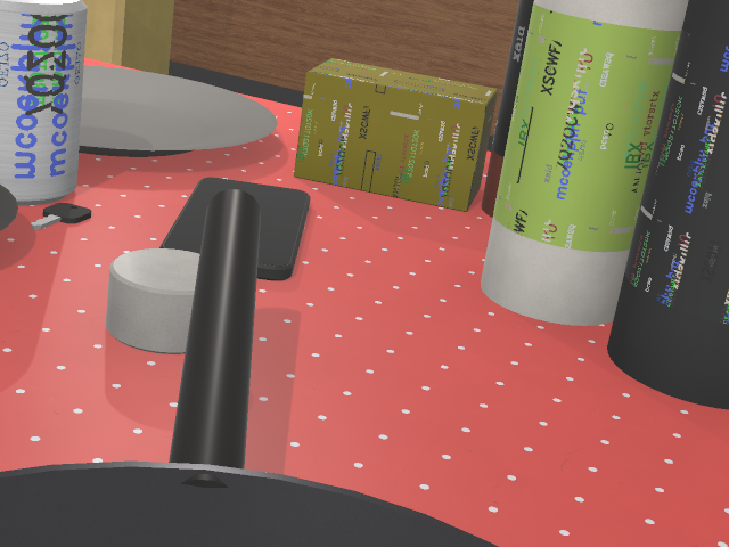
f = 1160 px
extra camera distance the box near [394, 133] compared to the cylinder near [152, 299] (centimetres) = 26.1
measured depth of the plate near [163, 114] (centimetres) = 85.7
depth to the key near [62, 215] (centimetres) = 62.2
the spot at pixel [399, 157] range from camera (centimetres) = 74.5
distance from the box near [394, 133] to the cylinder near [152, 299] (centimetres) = 29.9
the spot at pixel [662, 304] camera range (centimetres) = 51.8
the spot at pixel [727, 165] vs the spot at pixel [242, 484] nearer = spot at pixel [242, 484]
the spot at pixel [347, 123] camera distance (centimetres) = 74.6
